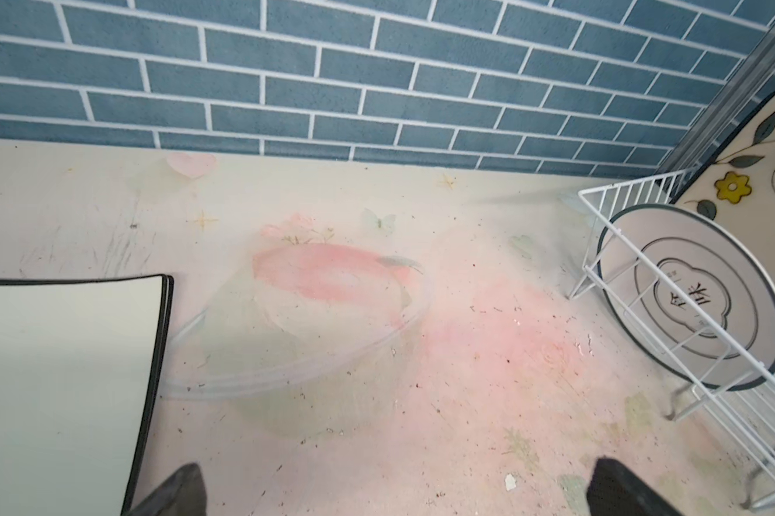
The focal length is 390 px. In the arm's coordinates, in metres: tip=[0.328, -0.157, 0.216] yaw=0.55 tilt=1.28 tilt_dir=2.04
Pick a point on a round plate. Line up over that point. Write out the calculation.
Round plate: at (697, 253)
Going straight down, the gripper lands: below the picture
Offset right in the picture ≈ 0.302 m
Offset up in the picture ≈ 0.215 m
Picture right, in the arm's axes = (cos(yaw), sin(yaw)) = (cos(0.55), sin(0.55)) = (0.853, 0.523)
Picture up, in the arm's axes = (-sin(yaw), cos(yaw)) = (-0.523, 0.853)
Move = offset right * picture right + offset up * picture up = 0.302 * (0.853, 0.523) + 0.215 * (-0.523, 0.853) = (0.145, 0.341) m
New position = tip + move = (0.328, -0.157) + (0.145, 0.341) = (0.473, 0.184) m
Length of the move = sqrt(0.145^2 + 0.341^2) = 0.371 m
Lined up before moving (within 0.02 m)? 0.371 >= 0.02, so no
